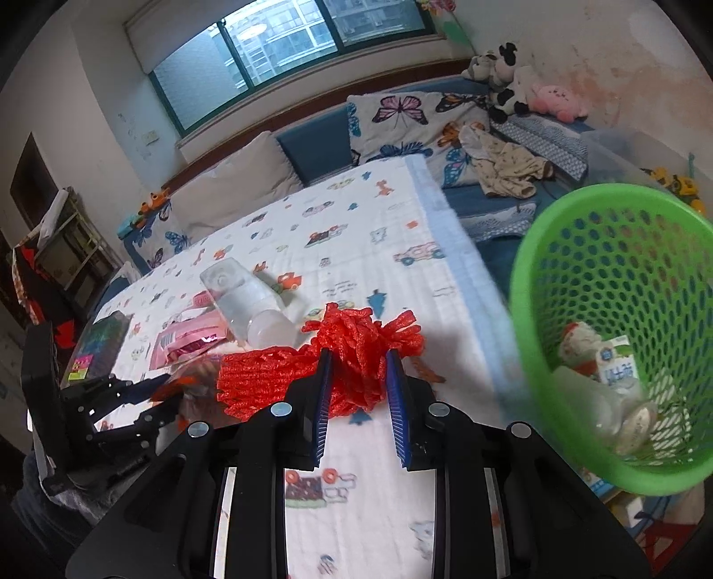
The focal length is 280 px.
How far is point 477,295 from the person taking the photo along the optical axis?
0.203 meters

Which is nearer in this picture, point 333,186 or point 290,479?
point 290,479

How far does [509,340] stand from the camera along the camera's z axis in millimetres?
167

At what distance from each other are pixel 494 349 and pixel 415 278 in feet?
0.323

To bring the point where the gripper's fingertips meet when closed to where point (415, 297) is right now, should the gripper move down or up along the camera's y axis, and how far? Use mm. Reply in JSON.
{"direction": "up", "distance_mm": 28}

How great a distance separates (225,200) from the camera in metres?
1.027

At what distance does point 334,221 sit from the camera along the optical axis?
1.203ft

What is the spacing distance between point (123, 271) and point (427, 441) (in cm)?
200.1

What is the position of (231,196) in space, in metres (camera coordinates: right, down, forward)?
(-0.531, -0.384, 1.021)

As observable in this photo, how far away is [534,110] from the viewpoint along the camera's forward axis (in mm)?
708

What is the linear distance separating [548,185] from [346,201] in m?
0.752

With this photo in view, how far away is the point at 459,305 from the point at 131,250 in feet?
5.930

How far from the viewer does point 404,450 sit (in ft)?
0.227

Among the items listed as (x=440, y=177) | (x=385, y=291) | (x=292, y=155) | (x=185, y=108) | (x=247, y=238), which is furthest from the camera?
(x=185, y=108)

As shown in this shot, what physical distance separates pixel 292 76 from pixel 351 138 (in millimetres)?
927

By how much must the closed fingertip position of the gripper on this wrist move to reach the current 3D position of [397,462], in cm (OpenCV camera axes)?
(2.3, 7.0, 1.2)

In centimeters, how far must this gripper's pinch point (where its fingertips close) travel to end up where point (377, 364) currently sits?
0.9

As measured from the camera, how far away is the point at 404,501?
0.402 feet

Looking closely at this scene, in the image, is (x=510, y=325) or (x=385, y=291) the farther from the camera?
(x=385, y=291)

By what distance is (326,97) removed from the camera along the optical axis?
115.4cm

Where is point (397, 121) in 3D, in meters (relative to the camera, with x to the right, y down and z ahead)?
(0.150, -0.636, 0.911)

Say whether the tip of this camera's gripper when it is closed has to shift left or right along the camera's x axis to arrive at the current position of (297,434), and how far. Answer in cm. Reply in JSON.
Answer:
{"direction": "left", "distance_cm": 1.9}

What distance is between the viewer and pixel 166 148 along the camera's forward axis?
4.618ft

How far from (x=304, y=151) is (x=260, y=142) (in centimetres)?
19.4

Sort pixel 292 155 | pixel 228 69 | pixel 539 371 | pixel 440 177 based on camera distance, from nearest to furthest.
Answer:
pixel 539 371
pixel 440 177
pixel 292 155
pixel 228 69

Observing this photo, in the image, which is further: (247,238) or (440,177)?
(440,177)

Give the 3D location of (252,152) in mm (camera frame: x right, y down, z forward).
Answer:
(-440, -559, 974)
